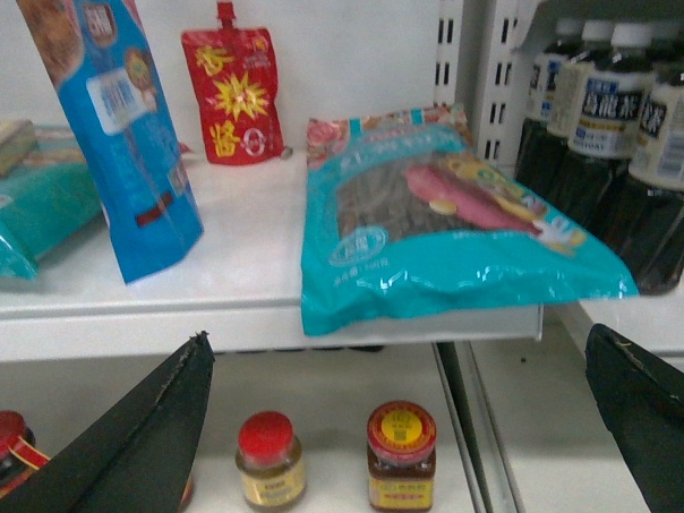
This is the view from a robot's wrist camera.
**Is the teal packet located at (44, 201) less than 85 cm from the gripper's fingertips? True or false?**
true

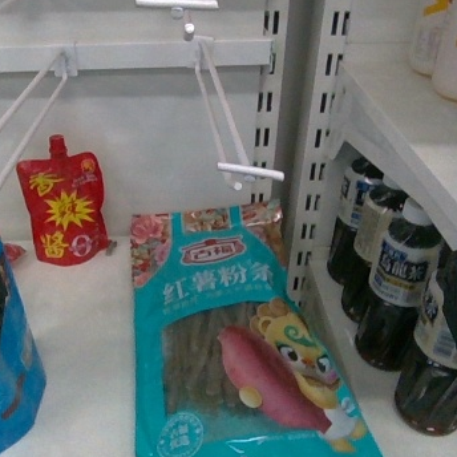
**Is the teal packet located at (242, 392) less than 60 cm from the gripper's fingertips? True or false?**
true

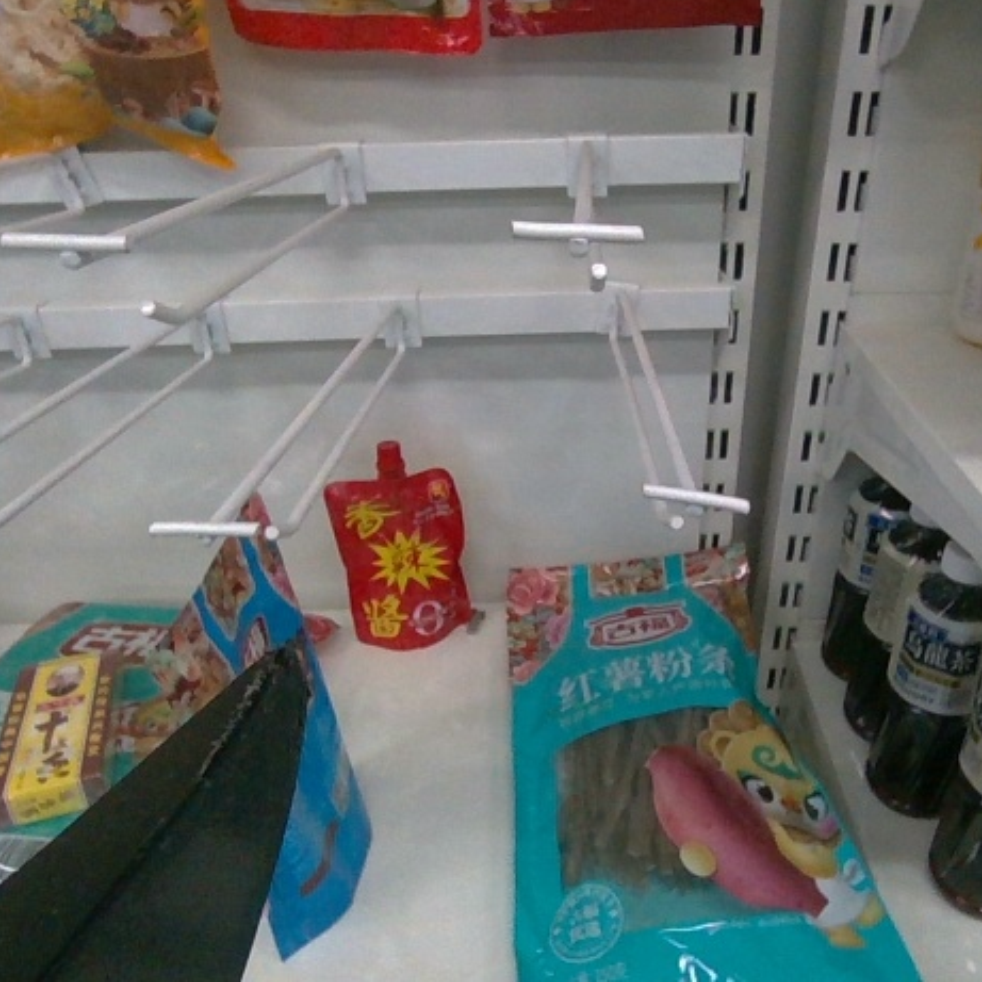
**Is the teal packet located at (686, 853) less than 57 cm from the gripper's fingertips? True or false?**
true

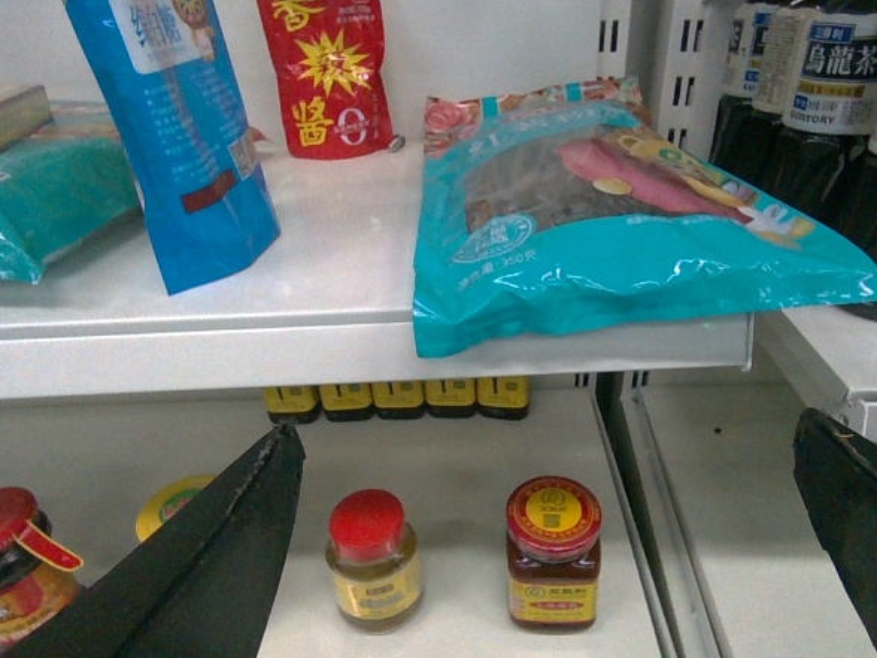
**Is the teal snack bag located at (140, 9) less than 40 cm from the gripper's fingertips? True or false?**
true

